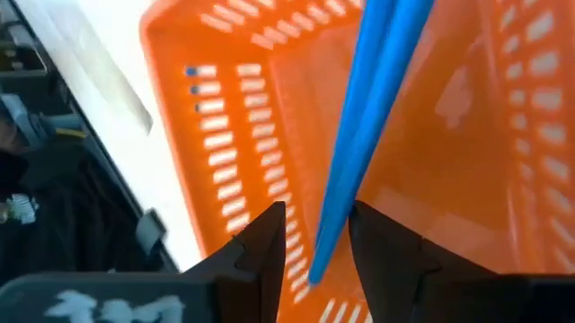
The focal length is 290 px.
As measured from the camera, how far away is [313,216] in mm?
151

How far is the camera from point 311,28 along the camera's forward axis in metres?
0.123

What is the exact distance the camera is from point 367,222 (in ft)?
0.278

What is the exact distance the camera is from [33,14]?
1.075ft

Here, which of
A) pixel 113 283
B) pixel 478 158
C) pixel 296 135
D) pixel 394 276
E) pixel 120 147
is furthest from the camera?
pixel 120 147

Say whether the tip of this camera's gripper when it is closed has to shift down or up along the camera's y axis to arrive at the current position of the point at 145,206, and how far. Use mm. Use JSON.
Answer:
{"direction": "down", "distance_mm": 24}

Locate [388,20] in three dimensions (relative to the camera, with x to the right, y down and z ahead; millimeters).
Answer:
(22, -31, 63)

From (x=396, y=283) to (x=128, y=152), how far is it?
26.6 centimetres

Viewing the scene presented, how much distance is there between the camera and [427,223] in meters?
0.115

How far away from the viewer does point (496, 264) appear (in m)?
0.104

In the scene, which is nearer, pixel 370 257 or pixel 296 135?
pixel 370 257

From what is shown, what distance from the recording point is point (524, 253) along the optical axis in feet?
0.321

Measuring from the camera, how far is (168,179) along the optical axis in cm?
23.3

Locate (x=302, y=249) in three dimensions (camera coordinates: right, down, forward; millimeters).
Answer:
(7, 47, 154)

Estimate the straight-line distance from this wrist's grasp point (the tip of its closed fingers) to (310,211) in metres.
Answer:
0.042

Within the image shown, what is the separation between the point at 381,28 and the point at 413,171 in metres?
0.066

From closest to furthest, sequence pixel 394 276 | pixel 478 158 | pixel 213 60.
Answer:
pixel 394 276
pixel 478 158
pixel 213 60

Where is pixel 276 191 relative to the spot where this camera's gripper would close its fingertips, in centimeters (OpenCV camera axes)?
(-1.7, -0.4, 3.7)

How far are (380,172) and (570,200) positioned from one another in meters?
0.059

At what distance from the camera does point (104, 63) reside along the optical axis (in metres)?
0.252

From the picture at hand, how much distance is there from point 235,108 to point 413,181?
82 millimetres

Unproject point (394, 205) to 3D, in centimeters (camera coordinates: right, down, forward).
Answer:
(4.5, 1.8, 12.2)

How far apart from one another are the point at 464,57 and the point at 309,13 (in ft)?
0.194

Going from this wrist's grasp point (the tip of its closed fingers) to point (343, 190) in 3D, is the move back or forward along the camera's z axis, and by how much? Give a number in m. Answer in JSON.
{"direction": "back", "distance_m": 0.022}

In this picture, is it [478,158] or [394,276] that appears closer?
[394,276]

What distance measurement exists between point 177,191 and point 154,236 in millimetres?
60
